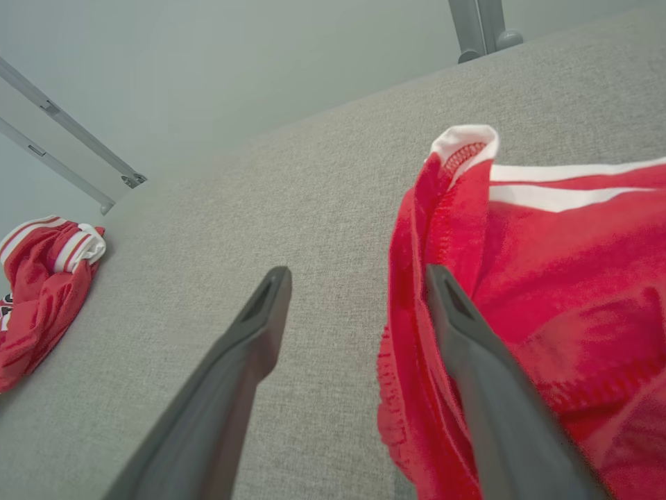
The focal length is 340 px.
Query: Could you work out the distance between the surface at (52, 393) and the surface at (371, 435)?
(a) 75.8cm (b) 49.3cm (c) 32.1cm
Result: c
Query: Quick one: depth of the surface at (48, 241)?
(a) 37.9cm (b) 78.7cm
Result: a
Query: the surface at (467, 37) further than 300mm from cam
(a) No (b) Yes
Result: b
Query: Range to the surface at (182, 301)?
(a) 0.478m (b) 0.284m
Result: b
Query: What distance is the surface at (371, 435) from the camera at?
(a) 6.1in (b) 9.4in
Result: a
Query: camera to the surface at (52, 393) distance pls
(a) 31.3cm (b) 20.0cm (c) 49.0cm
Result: a
